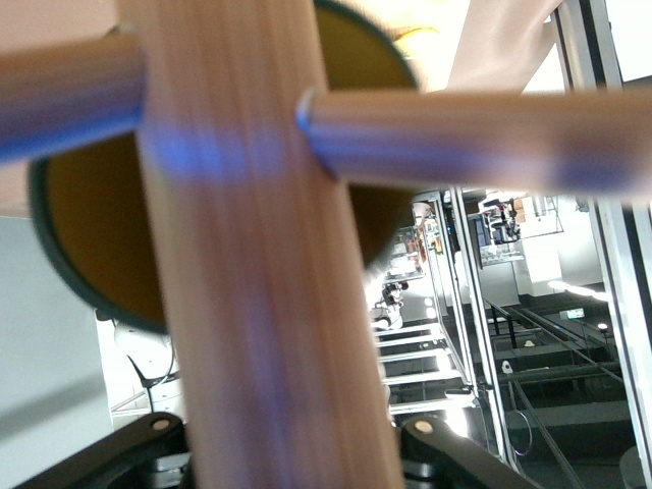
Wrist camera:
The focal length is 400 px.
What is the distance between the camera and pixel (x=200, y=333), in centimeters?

7.1 centimeters.

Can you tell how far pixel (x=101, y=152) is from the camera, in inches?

3.7 inches.

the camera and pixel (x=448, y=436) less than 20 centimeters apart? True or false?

True.

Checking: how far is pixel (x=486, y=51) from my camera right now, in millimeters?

533 millimeters.

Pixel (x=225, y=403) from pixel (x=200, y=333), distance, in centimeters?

1.3 centimeters.

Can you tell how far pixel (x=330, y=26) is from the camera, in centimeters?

10.2 centimeters.

